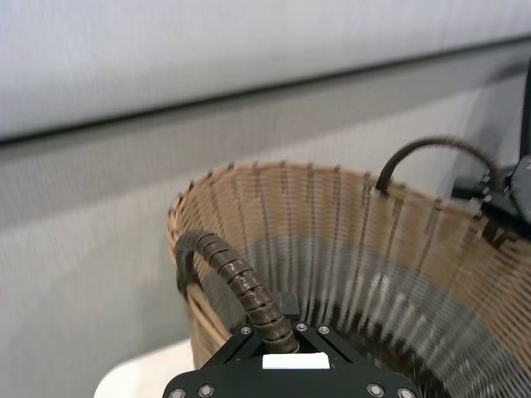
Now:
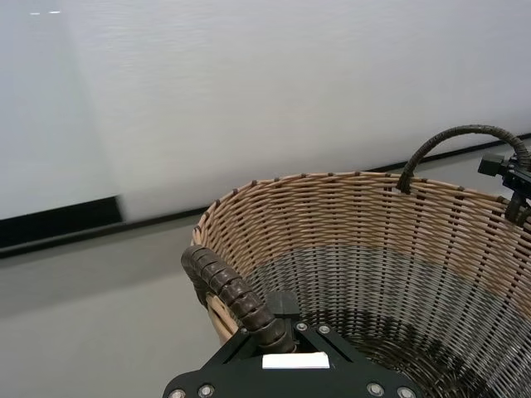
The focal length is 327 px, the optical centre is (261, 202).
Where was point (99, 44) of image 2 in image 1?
out of view
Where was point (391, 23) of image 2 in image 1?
out of view
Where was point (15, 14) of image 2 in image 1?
out of view
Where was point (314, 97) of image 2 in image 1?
out of view
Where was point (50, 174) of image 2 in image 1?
out of view
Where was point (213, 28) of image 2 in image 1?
out of view
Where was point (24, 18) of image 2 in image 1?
out of view
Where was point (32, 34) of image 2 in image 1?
out of view
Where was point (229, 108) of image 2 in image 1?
out of view
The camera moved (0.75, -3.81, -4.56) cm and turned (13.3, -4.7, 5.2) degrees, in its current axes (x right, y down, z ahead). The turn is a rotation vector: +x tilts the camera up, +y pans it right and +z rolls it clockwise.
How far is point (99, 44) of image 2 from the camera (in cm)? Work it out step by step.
In image 1: out of view, so can't triangulate
Depth ~ 39.9 cm
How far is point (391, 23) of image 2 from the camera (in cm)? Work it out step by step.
In image 1: out of view, so can't triangulate
Depth ~ 63.3 cm
